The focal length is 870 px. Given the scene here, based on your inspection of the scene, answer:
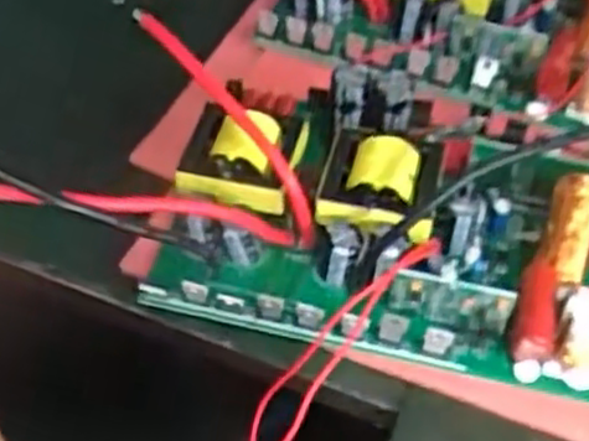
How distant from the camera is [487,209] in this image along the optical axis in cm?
39.2

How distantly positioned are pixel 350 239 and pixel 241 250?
4.5 cm

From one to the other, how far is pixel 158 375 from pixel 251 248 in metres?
0.35

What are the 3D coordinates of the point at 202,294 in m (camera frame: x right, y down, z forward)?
(-0.037, 0.030, 0.350)

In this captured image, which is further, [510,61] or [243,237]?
[510,61]

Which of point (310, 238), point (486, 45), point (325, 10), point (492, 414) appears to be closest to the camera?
point (492, 414)

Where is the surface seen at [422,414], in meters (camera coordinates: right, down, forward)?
(0.050, 0.076, 0.338)

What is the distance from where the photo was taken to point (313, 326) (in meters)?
0.35

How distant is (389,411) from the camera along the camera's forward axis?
344mm

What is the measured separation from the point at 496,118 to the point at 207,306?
172 mm

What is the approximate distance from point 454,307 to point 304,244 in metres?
0.07

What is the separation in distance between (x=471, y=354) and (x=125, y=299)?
0.474 feet

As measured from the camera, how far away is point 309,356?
35.0cm

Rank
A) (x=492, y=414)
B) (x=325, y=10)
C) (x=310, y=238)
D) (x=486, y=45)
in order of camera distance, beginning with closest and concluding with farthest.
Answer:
(x=492, y=414) → (x=310, y=238) → (x=486, y=45) → (x=325, y=10)

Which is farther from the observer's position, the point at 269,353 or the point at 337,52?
the point at 337,52

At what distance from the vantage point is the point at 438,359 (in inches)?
13.57

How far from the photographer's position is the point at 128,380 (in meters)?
0.69

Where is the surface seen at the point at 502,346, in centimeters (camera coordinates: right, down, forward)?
(8.4, 5.1, 35.1)

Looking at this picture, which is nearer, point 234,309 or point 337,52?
point 234,309

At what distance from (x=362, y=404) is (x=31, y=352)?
0.41 metres

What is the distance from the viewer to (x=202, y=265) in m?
0.37

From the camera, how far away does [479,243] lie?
38.5cm

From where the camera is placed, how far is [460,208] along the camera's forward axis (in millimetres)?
370
